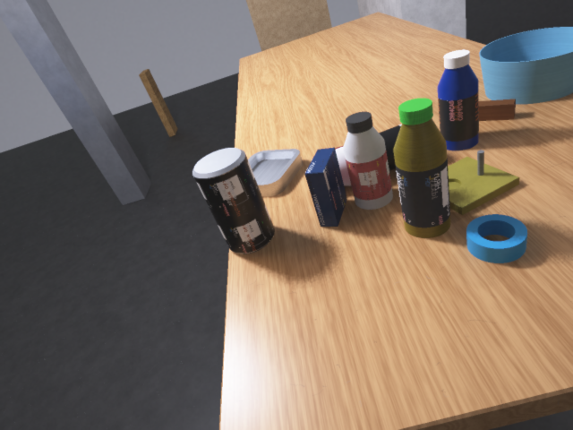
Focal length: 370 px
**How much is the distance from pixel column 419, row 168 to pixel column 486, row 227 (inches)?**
4

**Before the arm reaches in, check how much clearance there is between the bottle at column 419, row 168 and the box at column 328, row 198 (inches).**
3

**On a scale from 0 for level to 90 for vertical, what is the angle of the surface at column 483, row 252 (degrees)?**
90

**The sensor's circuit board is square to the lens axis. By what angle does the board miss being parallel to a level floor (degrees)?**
57

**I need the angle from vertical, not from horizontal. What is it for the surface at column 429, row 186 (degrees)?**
0

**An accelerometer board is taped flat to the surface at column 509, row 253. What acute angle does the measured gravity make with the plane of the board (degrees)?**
0

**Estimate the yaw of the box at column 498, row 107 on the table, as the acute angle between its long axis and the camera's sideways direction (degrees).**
31

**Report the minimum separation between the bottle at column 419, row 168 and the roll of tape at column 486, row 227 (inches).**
1

